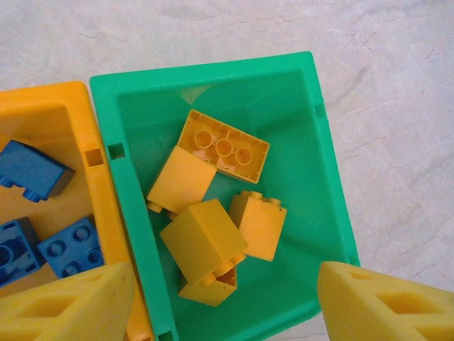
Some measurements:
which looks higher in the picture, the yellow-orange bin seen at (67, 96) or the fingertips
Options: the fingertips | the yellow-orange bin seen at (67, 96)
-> the yellow-orange bin seen at (67, 96)
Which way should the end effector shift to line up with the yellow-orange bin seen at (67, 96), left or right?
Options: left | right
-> left
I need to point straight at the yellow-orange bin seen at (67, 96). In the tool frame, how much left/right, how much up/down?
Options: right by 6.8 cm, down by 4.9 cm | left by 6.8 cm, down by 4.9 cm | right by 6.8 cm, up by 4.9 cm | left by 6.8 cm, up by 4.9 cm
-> left by 6.8 cm, up by 4.9 cm
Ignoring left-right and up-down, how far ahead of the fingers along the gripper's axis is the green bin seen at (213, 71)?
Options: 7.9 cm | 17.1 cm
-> 7.9 cm
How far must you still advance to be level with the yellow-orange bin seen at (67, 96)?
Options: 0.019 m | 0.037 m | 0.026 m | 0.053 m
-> 0.053 m
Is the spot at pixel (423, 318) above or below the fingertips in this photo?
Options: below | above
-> below
